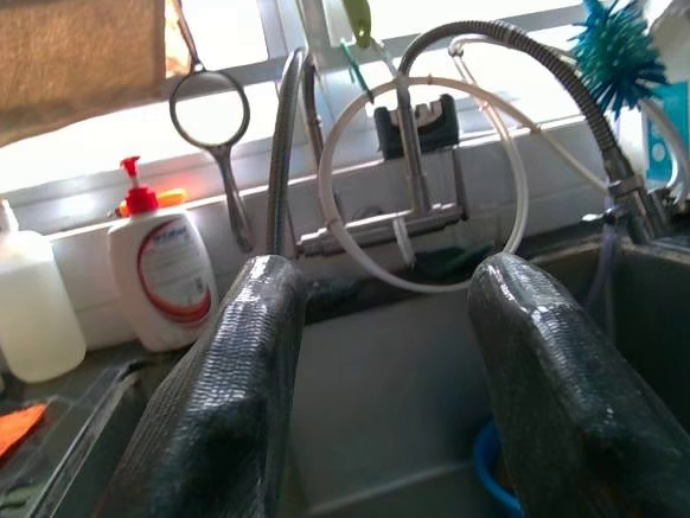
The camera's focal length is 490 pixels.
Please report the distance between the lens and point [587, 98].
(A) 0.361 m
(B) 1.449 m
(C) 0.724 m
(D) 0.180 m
A

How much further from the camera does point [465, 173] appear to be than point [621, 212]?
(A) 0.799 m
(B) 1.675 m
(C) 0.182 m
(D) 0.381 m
C

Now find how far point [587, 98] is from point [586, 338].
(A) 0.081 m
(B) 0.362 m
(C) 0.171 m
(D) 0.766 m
B

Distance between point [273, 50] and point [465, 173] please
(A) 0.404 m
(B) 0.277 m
B

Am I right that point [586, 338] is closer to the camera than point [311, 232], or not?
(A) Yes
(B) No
A

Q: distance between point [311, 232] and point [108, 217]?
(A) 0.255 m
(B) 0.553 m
A

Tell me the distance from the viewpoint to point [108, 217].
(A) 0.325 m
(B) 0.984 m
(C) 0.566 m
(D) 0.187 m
C

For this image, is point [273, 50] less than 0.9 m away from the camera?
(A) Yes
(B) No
A

